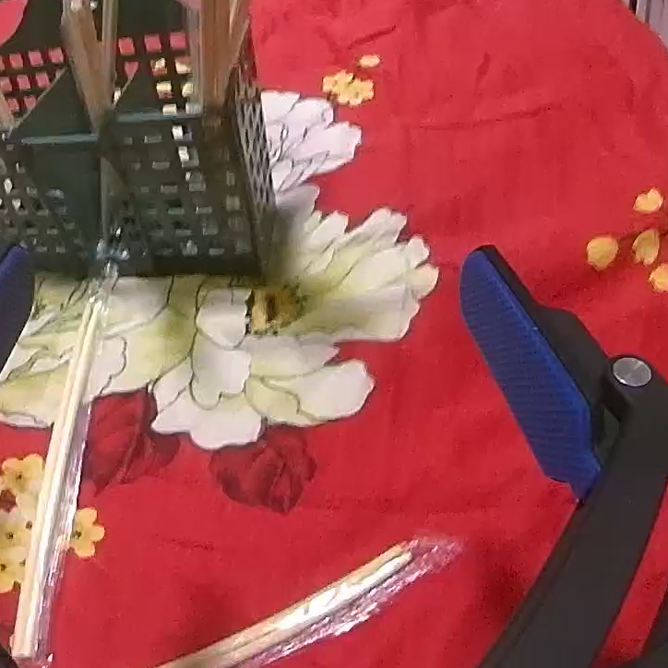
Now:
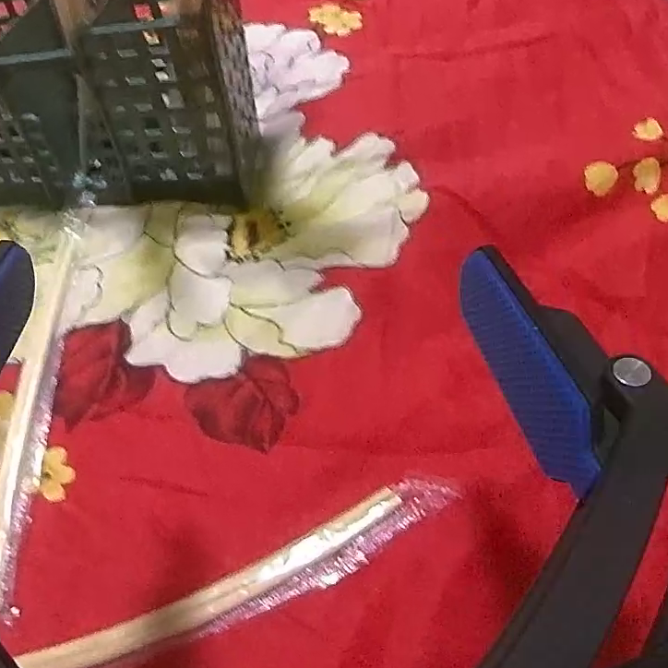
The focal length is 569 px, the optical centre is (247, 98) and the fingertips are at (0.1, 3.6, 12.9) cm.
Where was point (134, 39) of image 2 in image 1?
[159, 127]
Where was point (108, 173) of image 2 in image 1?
[130, 245]
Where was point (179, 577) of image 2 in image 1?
[204, 627]
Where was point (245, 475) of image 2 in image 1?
[267, 534]
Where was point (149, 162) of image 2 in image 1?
[171, 238]
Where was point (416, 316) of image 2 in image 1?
[425, 387]
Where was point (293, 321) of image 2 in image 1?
[310, 392]
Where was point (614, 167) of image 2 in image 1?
[615, 240]
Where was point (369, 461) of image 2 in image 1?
[382, 520]
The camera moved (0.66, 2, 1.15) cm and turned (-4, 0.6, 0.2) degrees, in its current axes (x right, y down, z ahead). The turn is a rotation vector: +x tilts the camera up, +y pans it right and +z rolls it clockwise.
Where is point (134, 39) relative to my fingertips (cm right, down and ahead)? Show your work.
Match in image 1: (159, 127)
Lens distortion: small
Corrected for the turn = (159, 127) rotated by (4, -0.6, -0.2) degrees = (153, 88)
Disparity in y = 88 - 39 = 49 px
Pixels from centre = 88 - 98 = -10 px
Depth = (focal length * move down - pixels from centre * move ahead) / disparity = (569 * 2 - (-10) * 1.15) / 49 = (1138 - (-11.5)) / 49 = 1149.5 / 49 = 23.5 cm
Right of the camera = (x - centre x) * depth / focal length = (134 - 247) * 23.5 / 569 = -4.7 cm
Down from the camera = (y - centre y) * depth / focal length = (39 - 98) * 23.5 / 569 = -2.4 cm
Offset = (right, down, depth) - fingertips = (-4.7, -2.4, 23.5) - (0.1, 3.6, 12.9) = (-4.8, -6.0, 10.6) cm
If I closed now, would that point be between the fingertips? no
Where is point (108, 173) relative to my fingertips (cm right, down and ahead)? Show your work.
Match in image 1: (130, 245)
Lens distortion: too large to triangulate
Estimated depth ≈ 28.1 cm
Right of the camera ≈ -7.1 cm
Down from the camera ≈ 3.8 cm
Offset = (right, down, depth) - fingertips = (-7.1, 3.8, 28.1) - (0.1, 3.6, 12.9) = (-7.2, 0.2, 15.2) cm
If I closed now, would that point be between the fingertips? no
